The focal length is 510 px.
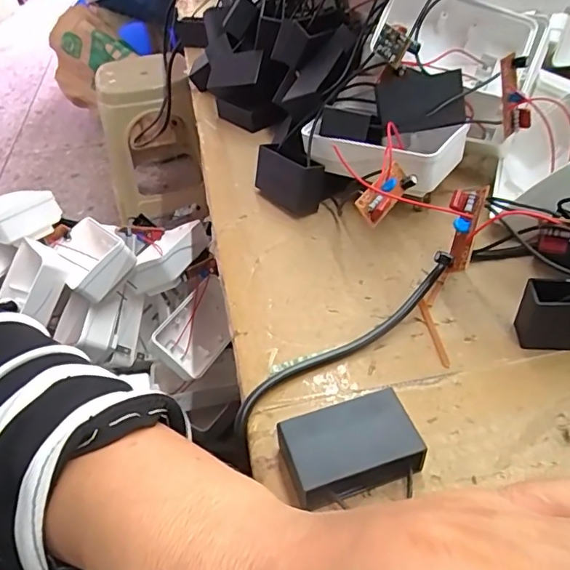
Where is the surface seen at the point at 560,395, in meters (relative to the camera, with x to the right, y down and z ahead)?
(0.117, 0.047, 0.218)

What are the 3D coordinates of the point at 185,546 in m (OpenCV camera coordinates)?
(-0.026, 0.069, 0.135)

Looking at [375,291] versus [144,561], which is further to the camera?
[375,291]

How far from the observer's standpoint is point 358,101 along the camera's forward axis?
33.7 cm

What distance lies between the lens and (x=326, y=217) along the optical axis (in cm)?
32.1

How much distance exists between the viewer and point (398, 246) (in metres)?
0.295

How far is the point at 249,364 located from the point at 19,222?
0.949 ft

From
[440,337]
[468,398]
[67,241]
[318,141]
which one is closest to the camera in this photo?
[468,398]

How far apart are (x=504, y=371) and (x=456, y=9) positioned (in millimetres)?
229

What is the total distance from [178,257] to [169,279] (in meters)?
0.024

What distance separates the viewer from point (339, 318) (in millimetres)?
255

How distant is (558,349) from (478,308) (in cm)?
4.0

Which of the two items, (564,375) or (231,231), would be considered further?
(231,231)

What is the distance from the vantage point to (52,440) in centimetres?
17.1

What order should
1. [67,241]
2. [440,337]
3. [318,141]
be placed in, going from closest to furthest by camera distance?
1. [440,337]
2. [318,141]
3. [67,241]

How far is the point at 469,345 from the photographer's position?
23.9 cm

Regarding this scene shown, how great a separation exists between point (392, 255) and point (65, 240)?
0.312m

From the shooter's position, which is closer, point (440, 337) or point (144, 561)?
point (144, 561)

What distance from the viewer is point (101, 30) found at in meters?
2.013

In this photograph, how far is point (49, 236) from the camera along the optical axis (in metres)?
0.454

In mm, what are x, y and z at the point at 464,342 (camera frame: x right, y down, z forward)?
(84, 27, 241)

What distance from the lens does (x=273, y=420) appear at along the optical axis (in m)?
0.214

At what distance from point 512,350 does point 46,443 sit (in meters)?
0.195
